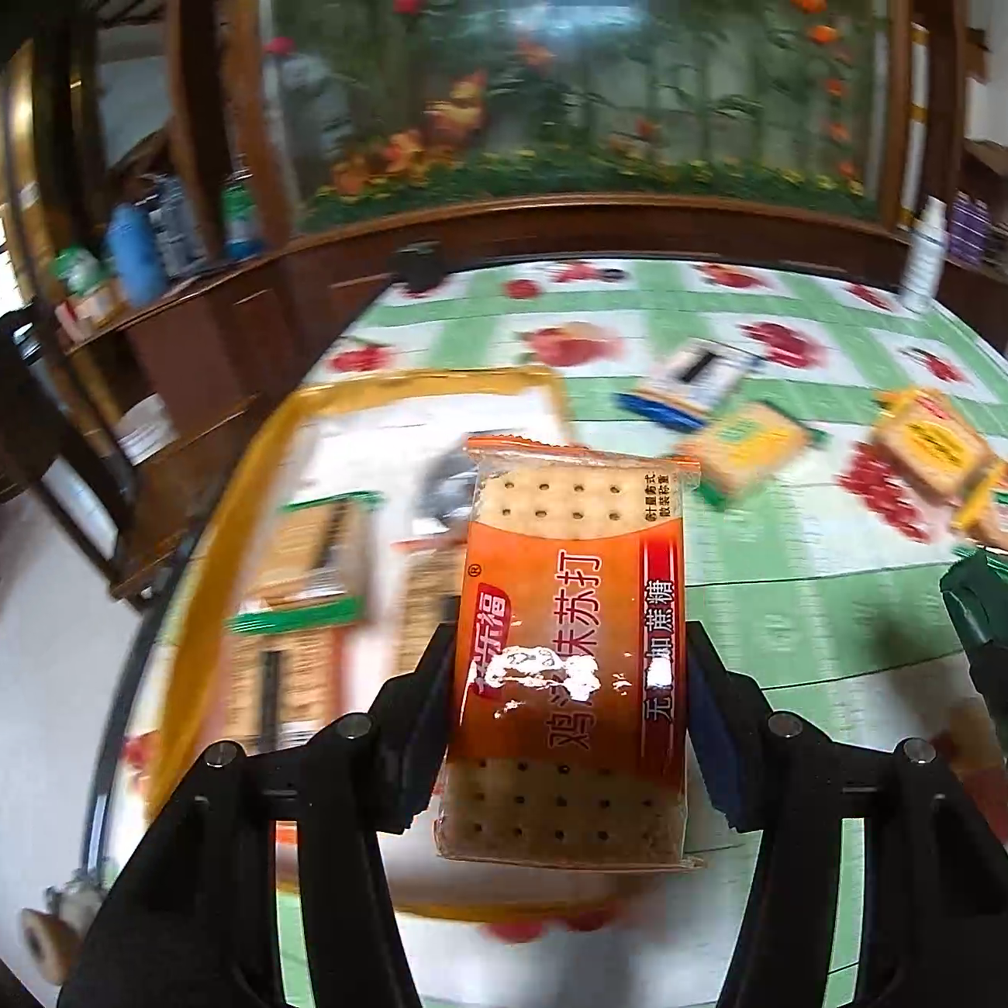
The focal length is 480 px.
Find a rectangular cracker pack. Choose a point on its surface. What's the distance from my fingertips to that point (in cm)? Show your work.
Where the fingertips would meet: at (566, 632), depth ≈ 13.1 cm
Rectangular cracker pack: at (567, 719), depth ≈ 9.5 cm
Ahead = object depth − fingertip depth = 9.5 − 13.1 = -3.6 cm
Right of the fingertips ≈ 0.0 cm
Down from the fingertips ≈ 1.0 cm
Distance = √(ahead² + right² + down²) = √((-3.6)² + 0.0² + 1.0²) = 3.7 cm
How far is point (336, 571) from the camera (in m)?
0.189
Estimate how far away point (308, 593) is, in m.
0.179
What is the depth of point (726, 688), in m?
0.088
